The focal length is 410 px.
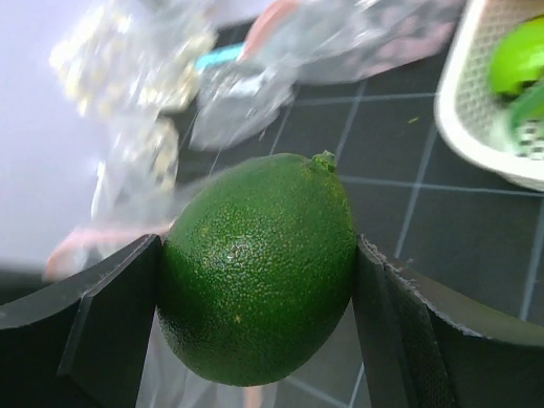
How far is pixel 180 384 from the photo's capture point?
1.545 feet

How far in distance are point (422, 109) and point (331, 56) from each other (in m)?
0.113

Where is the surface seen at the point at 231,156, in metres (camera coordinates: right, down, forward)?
(-0.059, -0.068, 0.594)

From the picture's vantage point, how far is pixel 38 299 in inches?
3.30

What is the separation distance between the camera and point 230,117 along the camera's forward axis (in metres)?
0.613

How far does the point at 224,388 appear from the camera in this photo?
43.3cm

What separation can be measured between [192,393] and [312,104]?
38.1 cm

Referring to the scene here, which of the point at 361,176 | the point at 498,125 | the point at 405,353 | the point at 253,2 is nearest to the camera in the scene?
the point at 405,353

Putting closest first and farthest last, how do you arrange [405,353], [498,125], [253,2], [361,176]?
[405,353] → [498,125] → [361,176] → [253,2]

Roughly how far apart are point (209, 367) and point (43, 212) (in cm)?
68.9

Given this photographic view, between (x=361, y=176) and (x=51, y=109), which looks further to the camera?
(x=51, y=109)

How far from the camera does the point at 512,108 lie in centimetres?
30.9

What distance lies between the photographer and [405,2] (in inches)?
18.96

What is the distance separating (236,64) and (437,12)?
30.6 cm

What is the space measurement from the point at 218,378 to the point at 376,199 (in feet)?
1.085

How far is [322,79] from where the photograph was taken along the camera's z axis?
19.40 inches

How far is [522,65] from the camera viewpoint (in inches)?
12.19

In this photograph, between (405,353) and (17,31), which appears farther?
(17,31)

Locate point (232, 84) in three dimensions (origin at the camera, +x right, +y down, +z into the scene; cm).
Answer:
(-6.3, -18.8, 64.1)

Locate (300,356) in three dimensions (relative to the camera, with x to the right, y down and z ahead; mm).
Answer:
(8, 46, 124)

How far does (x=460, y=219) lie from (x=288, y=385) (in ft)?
0.729

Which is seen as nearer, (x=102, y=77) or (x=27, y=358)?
(x=27, y=358)

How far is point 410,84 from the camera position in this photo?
461mm
